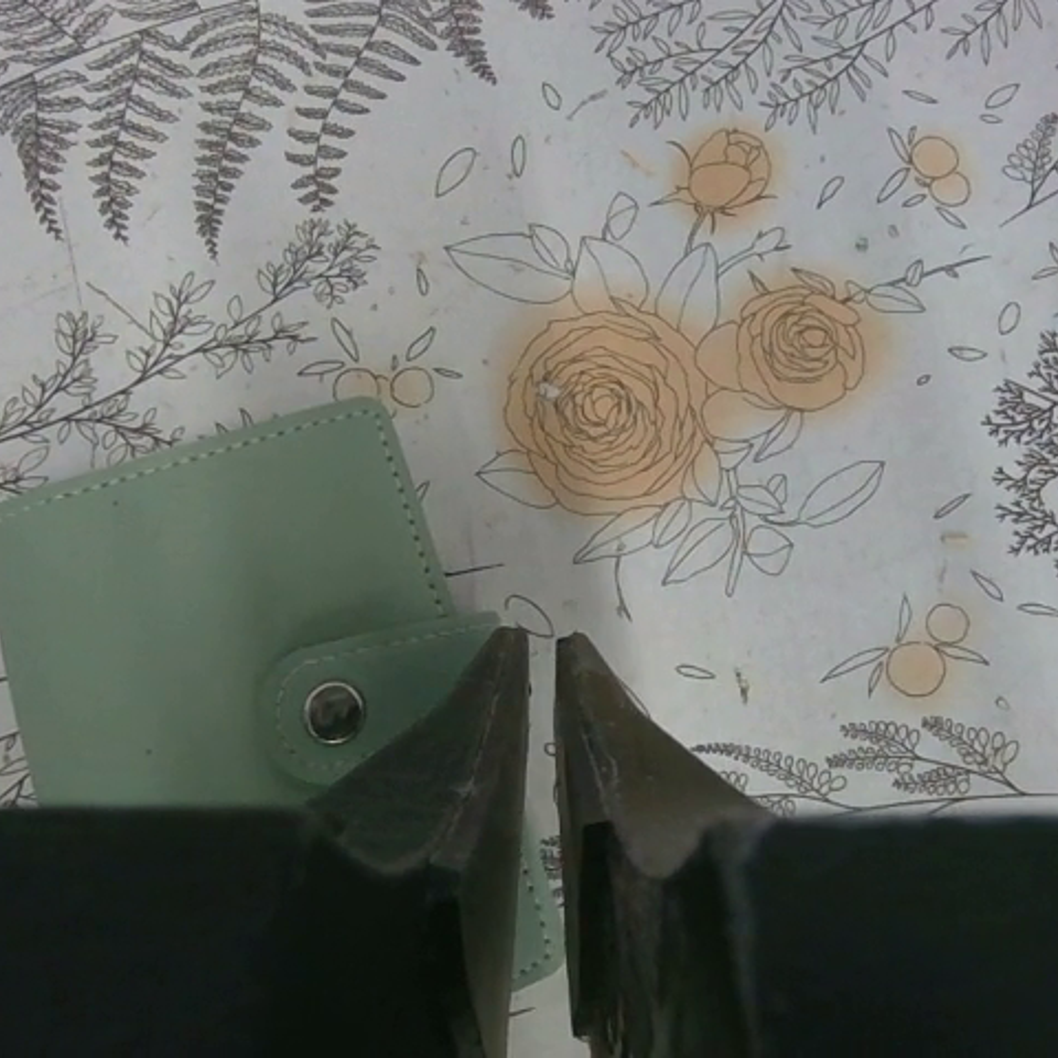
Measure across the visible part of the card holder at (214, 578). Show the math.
Real span ≈ 7.4 cm
Edge pixels: (11, 688), (440, 569)
Span in the image = √((440 − 11)² + (688 − 569)²) = 445 px
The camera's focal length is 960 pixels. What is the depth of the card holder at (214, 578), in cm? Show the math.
Distance = focal length × real span ÷ span in the image = 960 × 7.4 ÷ 445 = 16.0 cm
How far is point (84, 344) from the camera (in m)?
0.182
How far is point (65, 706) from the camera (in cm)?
15.6
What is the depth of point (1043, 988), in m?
0.030
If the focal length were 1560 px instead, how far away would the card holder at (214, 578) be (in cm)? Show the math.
Distance = focal length × real span ÷ span in the image = 1560 × 7.4 ÷ 445 = 25.9 cm
